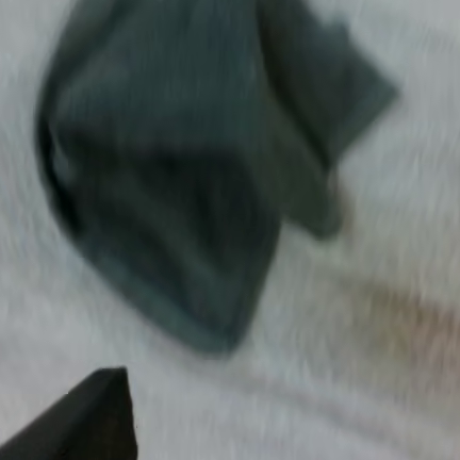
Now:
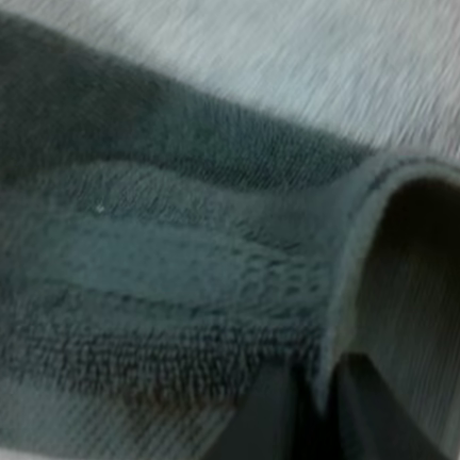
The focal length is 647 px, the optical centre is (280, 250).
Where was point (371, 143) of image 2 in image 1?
[315, 14]
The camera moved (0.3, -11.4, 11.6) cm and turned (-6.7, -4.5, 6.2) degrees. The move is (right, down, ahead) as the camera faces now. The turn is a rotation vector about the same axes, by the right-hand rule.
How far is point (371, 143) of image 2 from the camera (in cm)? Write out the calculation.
Same point in image 1: (315, 14)
Lens distortion: small
Without the rotation = (315, 14) rotated by (6.7, 4.5, -6.2) degrees = (338, -83)
Shift in y = -83 - 143 = -226 px
Pixels from centre = -83 - 250 = -333 px
Depth = (focal length * move down - pixels from centre * move ahead) / shift = (647 * (-11.4) - (-333) * 11.6) / (-226) = (-7375.8 - (-3862.8)) / (-226) = -3513 / (-226) = 15.5 cm
